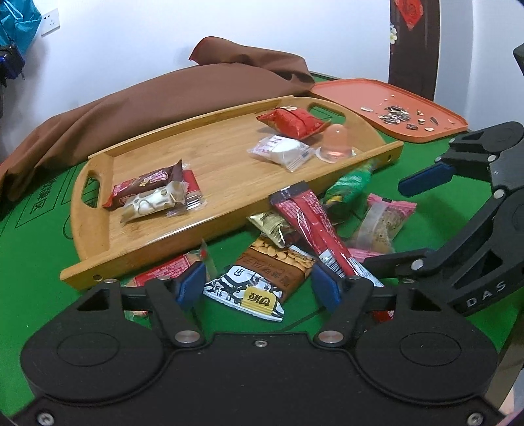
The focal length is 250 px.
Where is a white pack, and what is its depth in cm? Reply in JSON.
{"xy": [282, 152], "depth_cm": 24.8}
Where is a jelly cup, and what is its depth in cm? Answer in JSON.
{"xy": [336, 144], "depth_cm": 25.3}
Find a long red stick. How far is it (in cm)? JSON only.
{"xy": [311, 226], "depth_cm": 16.6}
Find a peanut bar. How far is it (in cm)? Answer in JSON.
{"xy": [262, 279], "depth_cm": 14.9}
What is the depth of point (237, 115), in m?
0.40
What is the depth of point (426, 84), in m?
1.56
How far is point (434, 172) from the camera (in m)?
0.16
